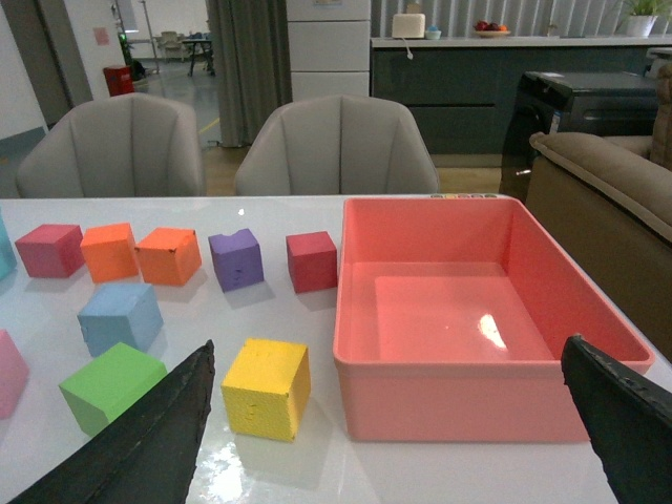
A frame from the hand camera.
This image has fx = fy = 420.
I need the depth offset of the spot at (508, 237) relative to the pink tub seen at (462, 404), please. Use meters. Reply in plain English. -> Roughly 0.264 m farther from the camera.
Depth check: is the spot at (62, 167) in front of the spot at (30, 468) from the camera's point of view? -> no
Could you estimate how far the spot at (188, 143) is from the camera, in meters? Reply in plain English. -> The spot at (188, 143) sits about 0.992 m away.
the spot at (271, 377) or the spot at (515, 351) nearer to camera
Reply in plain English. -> It looks like the spot at (271, 377) is nearer.
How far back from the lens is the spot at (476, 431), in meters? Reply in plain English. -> Roughly 0.357 m.
